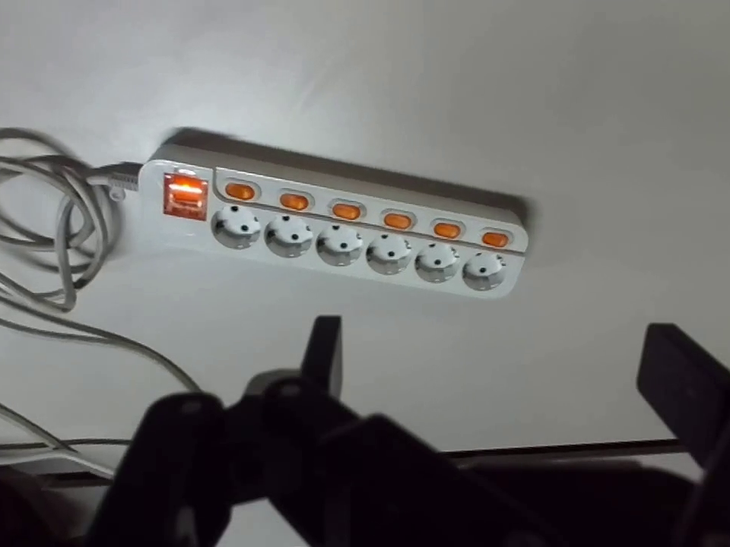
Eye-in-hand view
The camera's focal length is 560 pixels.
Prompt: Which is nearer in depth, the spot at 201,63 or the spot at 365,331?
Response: spot at 201,63

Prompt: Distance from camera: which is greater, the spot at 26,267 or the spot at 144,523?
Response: spot at 26,267

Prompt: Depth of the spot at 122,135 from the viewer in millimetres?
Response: 454

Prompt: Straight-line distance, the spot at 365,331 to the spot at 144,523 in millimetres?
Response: 476

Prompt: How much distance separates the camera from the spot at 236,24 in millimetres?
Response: 410

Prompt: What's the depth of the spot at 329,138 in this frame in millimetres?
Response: 454

